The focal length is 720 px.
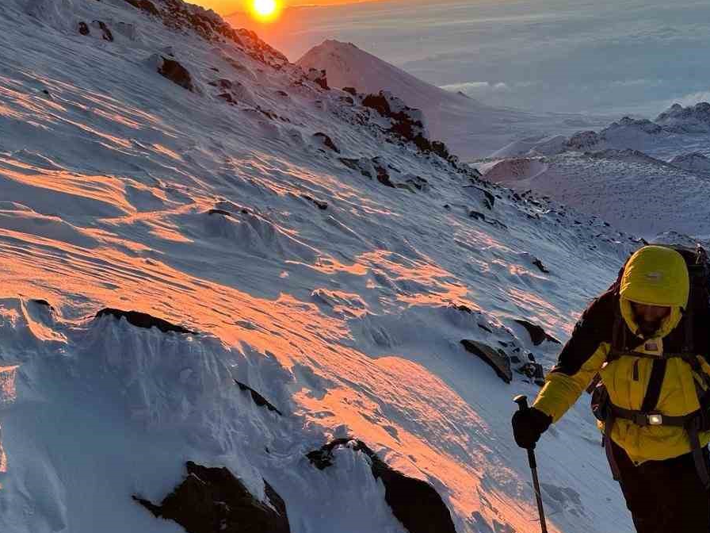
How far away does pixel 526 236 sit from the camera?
2192 cm

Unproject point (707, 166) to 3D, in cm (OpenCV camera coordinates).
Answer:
(3403, -962, 6759)

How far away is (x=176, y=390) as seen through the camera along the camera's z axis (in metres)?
4.78

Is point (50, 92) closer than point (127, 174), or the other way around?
point (127, 174)

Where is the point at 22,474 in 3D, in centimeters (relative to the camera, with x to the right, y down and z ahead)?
(-170, 107, 383)

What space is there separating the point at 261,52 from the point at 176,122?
1721 centimetres

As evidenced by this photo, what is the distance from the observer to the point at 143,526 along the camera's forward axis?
3900mm

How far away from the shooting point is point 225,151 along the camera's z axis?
16.1m

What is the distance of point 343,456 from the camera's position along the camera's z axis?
15.5ft

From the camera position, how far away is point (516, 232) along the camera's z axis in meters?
21.9

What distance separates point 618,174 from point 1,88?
4638cm

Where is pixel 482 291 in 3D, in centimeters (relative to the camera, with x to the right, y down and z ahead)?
(230, 45, 1287)

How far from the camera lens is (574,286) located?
1715cm

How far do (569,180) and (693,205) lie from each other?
8923 mm

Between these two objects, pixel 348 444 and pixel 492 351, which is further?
pixel 492 351

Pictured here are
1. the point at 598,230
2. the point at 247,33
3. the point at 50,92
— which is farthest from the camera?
the point at 247,33

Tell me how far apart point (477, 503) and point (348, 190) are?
12.8 metres

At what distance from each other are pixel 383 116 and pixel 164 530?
1145 inches

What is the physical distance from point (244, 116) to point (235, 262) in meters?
11.7

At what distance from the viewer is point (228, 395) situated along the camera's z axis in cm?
503

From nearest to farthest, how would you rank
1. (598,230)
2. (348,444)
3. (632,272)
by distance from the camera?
(632,272), (348,444), (598,230)

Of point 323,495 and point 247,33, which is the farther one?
point 247,33

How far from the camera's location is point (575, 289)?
55.2ft
